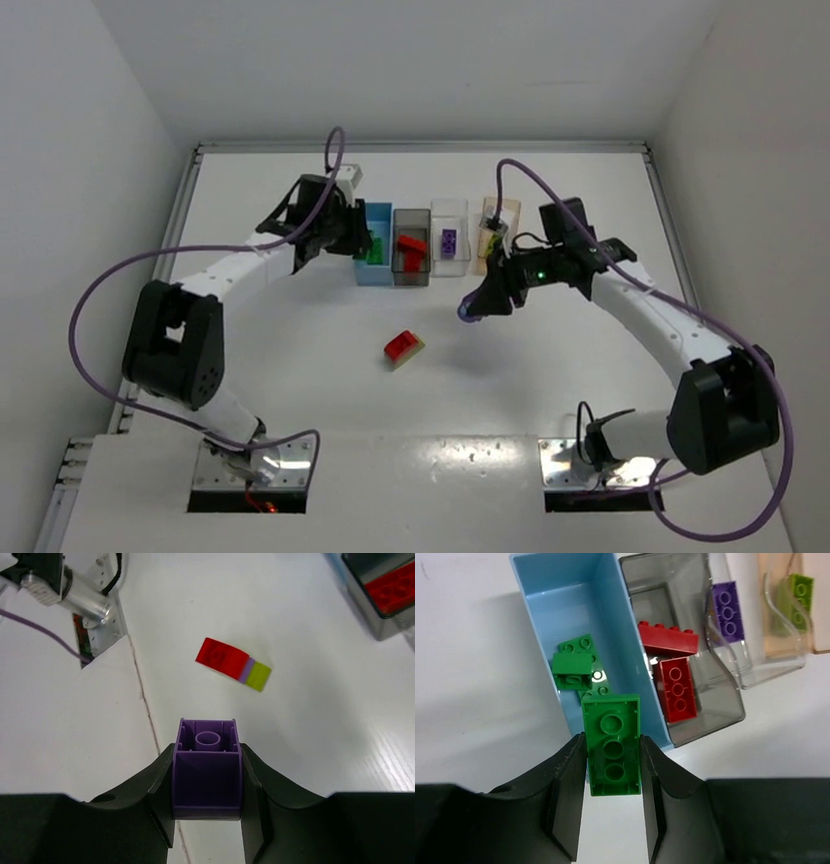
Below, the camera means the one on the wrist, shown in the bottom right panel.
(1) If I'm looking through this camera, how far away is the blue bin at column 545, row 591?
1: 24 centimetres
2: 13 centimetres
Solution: 1
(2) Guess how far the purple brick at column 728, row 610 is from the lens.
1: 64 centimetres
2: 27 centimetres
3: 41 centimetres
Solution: 2
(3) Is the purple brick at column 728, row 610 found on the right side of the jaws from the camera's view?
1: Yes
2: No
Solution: 1
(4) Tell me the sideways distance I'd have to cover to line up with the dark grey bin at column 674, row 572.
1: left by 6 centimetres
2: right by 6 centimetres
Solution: 2
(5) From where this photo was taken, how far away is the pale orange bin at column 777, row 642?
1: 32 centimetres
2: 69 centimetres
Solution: 1
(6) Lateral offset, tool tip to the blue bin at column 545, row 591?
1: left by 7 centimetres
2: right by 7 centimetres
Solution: 1
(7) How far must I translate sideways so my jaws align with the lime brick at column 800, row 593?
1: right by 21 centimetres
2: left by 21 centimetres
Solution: 1
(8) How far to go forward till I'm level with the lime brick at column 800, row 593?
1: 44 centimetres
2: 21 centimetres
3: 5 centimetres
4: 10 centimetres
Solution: 2
